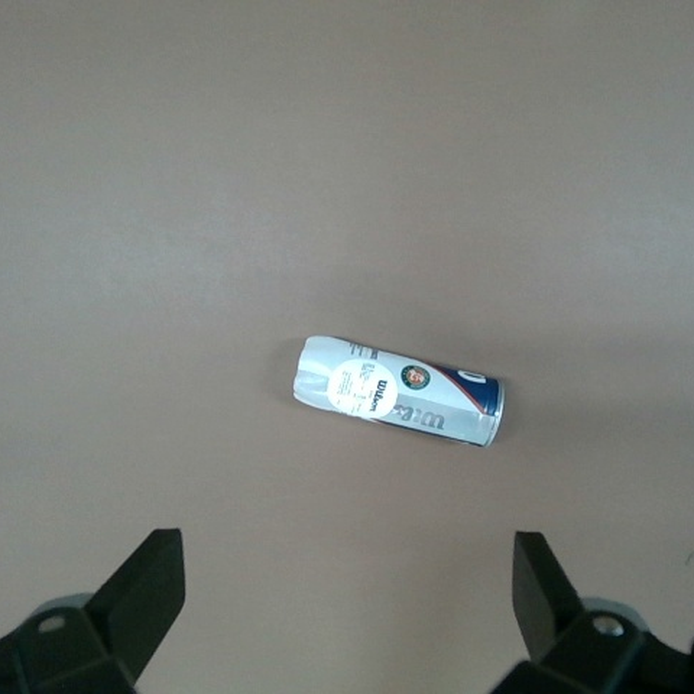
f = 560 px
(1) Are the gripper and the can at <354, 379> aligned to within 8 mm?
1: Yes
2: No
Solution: 2
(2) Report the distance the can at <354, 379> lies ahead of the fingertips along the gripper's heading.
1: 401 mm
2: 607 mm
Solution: 1
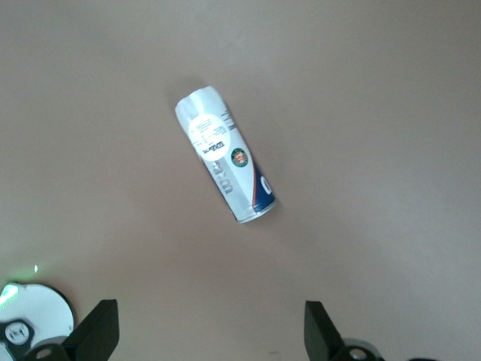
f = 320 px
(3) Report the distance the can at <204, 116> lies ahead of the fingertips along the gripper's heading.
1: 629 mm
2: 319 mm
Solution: 2
